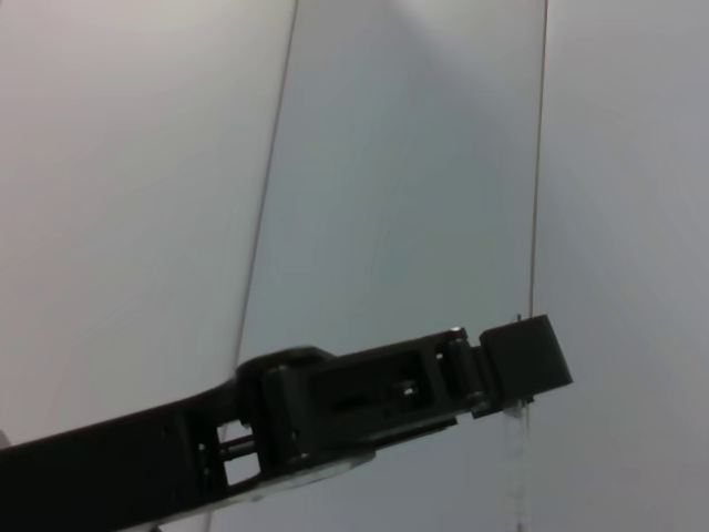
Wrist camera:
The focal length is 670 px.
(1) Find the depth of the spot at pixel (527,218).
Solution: About 600 mm
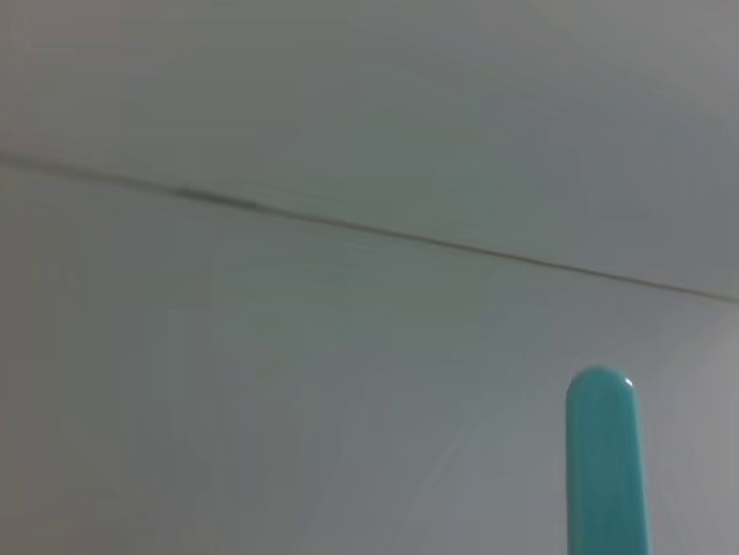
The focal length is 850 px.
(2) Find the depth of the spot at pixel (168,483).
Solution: About 415 mm
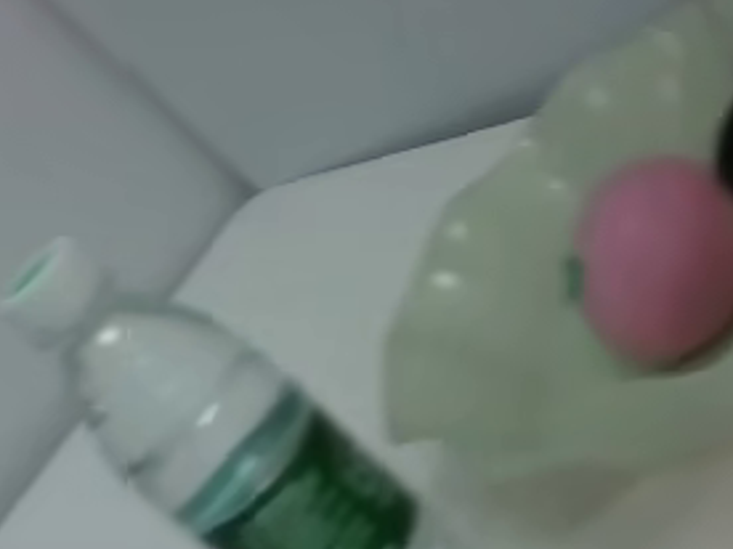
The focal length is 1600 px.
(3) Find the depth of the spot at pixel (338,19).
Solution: About 822 mm
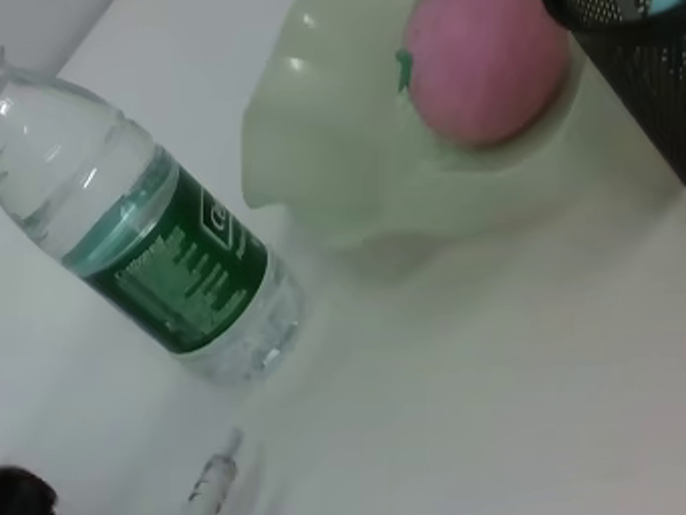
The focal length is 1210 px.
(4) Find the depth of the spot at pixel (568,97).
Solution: About 461 mm
